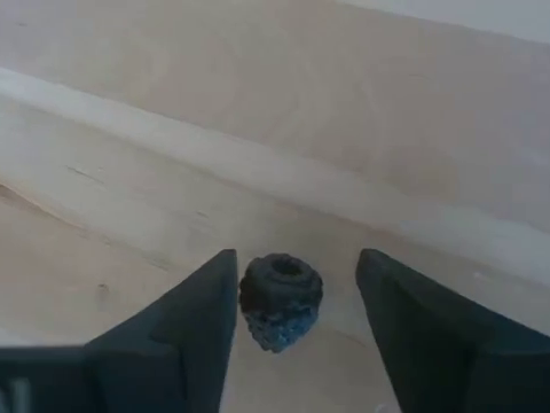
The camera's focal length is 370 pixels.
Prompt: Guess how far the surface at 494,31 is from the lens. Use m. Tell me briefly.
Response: Maybe 0.084 m.

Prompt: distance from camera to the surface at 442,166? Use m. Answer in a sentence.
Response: It's 0.087 m away.

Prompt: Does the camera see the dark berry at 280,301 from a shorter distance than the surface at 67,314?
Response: yep

